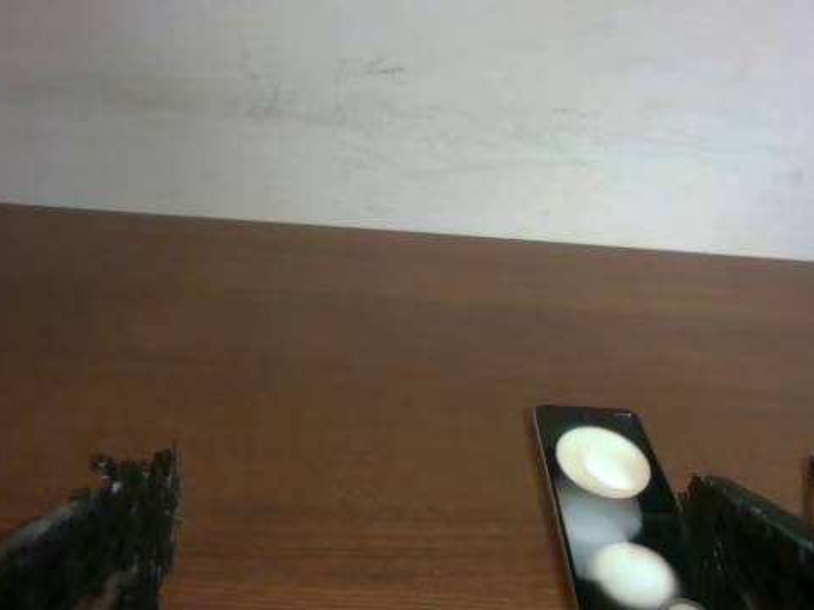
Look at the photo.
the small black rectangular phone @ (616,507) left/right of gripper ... Right
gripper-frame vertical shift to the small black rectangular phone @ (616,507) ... 17 cm down
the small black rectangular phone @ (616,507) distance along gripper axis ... 16 cm
